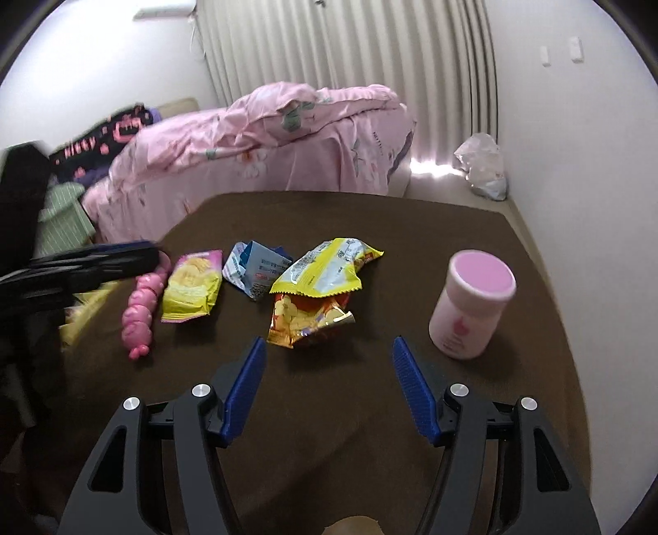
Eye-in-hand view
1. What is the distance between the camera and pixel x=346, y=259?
22.4 cm
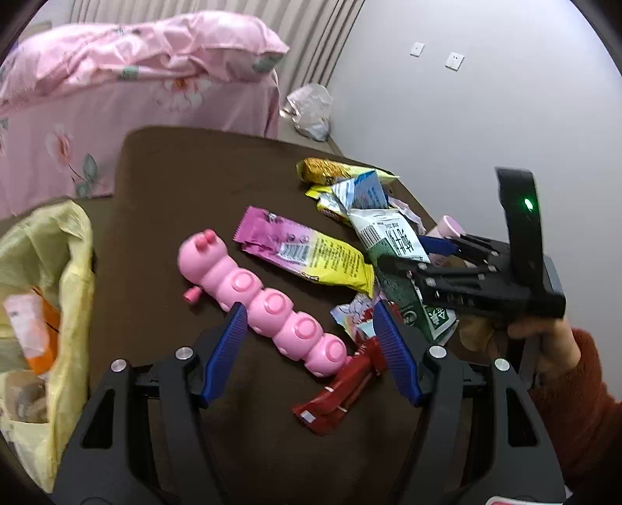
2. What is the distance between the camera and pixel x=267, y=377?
13.8 cm
